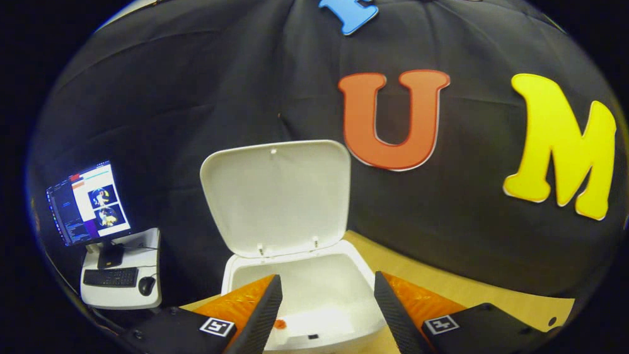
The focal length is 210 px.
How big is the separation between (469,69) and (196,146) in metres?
0.907

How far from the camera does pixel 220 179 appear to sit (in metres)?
0.234

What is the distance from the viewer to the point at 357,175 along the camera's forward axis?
63.0 cm

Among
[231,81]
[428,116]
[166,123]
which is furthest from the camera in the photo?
[231,81]

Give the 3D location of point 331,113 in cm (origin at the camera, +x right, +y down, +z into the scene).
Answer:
(5.3, -24.4, 64.9)

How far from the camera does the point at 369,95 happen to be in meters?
0.518

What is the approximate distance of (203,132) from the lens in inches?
27.21

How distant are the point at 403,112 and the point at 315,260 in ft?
1.434

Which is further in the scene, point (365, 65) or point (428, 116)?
point (365, 65)

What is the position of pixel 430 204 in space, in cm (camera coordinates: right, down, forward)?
(29.5, 7.6, 45.2)

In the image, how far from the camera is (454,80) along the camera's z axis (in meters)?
0.324

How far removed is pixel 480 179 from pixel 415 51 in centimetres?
39.1

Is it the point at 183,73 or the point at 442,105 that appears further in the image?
the point at 183,73

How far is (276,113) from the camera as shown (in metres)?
0.874

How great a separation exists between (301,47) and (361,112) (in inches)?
18.45

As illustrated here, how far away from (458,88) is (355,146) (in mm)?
360

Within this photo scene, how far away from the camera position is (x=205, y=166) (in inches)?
8.60

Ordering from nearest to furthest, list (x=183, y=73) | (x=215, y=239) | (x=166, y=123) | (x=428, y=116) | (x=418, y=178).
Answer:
(x=428, y=116)
(x=418, y=178)
(x=183, y=73)
(x=166, y=123)
(x=215, y=239)

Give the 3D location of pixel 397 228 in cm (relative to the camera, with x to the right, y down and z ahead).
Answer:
(25.0, 17.4, 55.7)

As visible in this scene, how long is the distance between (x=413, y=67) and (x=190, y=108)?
75.3cm

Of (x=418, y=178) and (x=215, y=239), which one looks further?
(x=215, y=239)

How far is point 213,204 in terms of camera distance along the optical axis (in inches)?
9.55

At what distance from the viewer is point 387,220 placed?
578 mm
